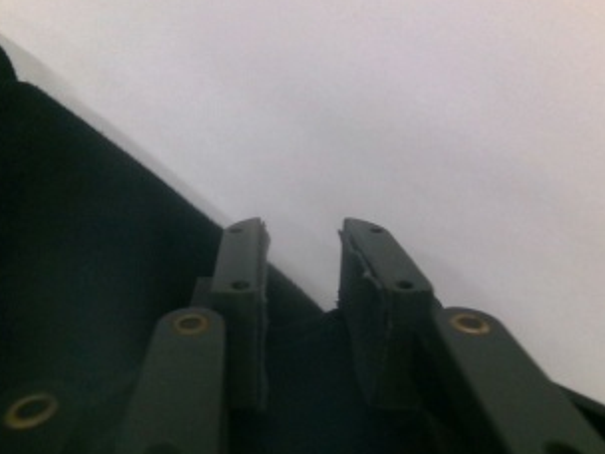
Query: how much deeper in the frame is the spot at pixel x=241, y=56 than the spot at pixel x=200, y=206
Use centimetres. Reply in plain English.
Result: Relative to the camera, the spot at pixel x=241, y=56 is deeper than the spot at pixel x=200, y=206 by 3.4 cm.
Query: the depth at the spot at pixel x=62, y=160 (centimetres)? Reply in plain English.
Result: The spot at pixel x=62, y=160 is at a depth of 14.3 cm.
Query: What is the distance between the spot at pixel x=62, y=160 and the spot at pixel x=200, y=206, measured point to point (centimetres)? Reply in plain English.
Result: The distance of the spot at pixel x=62, y=160 from the spot at pixel x=200, y=206 is about 5.4 cm.
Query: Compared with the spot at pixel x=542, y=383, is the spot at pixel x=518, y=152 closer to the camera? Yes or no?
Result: no
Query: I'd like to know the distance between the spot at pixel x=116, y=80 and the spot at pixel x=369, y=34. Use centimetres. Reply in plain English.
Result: A string stretched from the spot at pixel x=116, y=80 to the spot at pixel x=369, y=34 would measure 10.5 cm.
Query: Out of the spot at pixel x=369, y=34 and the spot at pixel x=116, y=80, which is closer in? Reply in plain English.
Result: Of the spot at pixel x=369, y=34 and the spot at pixel x=116, y=80, the camera is closer to the spot at pixel x=116, y=80.
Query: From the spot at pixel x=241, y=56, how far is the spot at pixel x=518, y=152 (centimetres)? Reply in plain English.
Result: The spot at pixel x=241, y=56 and the spot at pixel x=518, y=152 sit about 11.1 cm from each other.
